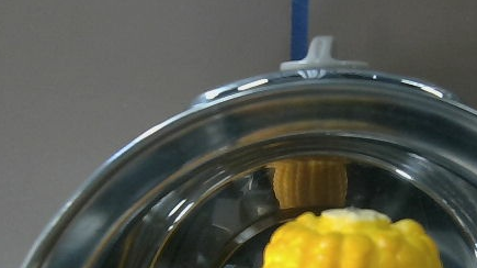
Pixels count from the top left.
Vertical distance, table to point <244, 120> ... 127 millimetres
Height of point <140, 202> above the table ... 126 millimetres
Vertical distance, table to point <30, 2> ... 0 millimetres
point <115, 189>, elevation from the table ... 133 millimetres
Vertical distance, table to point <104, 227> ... 129 millimetres
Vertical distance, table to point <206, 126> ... 130 millimetres
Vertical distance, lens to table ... 315 millimetres
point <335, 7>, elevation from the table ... 0 millimetres
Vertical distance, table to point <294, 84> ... 132 millimetres
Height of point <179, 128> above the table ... 133 millimetres
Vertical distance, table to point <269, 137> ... 119 millimetres
